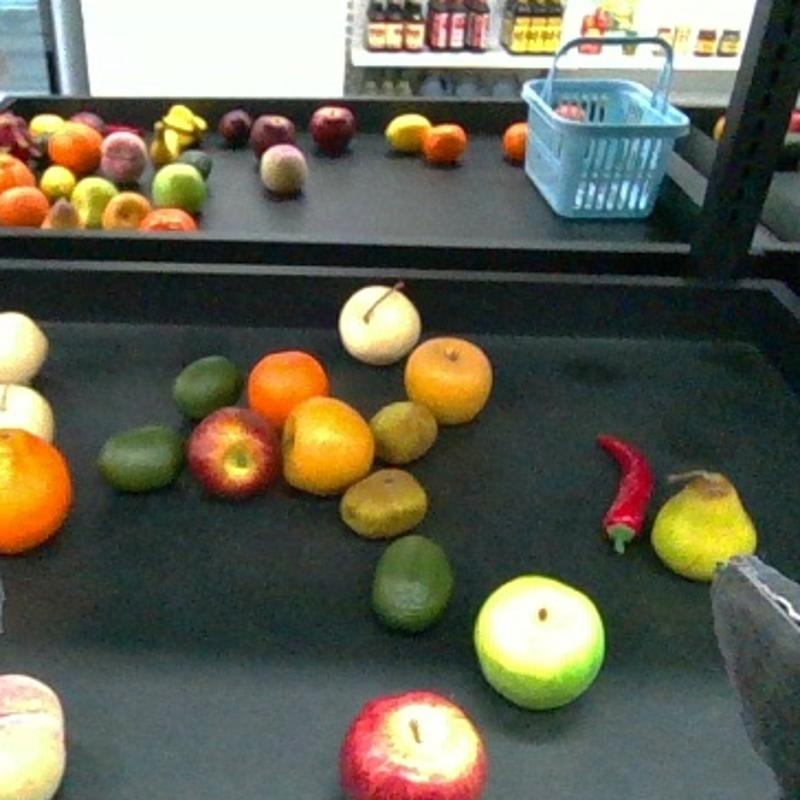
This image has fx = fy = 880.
width (the green apple near (x=541, y=640)) (m):
0.086
Euclidean distance the yellow pear near (x=702, y=524) to the red chili near (x=629, y=486) (m):
0.088
the yellow pear near (x=702, y=524) or the red apple near (x=412, y=763) in front:
red apple
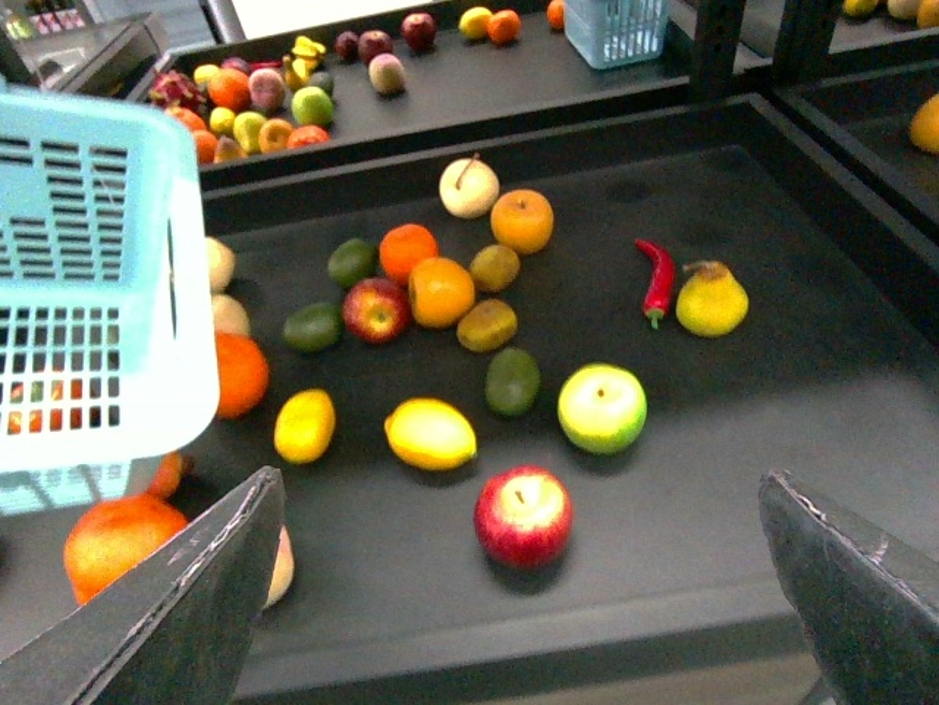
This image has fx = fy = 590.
width (the lemon near (x=429, y=435)) (m):
0.079
Euclidean distance the lemon near (x=429, y=435) to the pale blue basket near (x=88, y=294) (m):
0.358
the red apple near (x=524, y=514) or the lemon near (x=429, y=435) in front:
red apple
